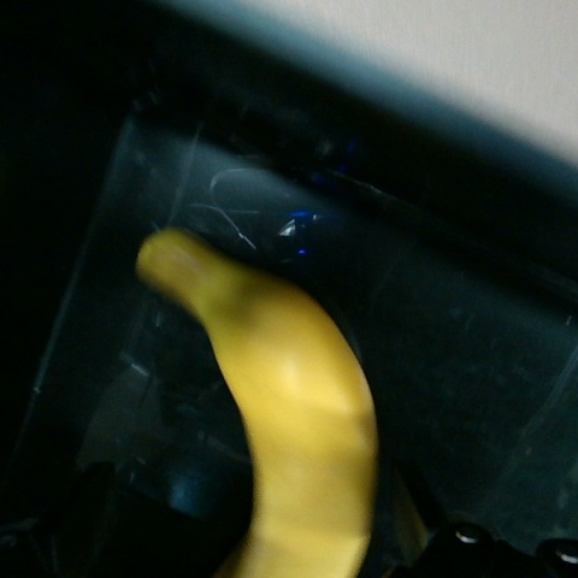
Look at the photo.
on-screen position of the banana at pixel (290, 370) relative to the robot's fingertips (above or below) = above
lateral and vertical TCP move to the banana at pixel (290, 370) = right: 1.2 centimeters, up: 4.8 centimeters
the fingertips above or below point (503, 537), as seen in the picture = above
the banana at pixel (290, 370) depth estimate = 11.5 centimeters
